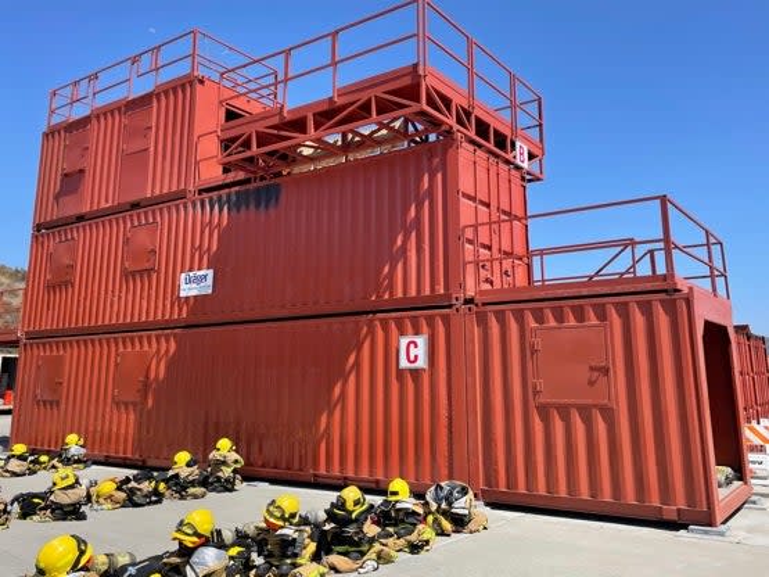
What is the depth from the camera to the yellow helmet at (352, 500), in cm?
662.9
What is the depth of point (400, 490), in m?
7.473
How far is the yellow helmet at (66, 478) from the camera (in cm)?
934.4
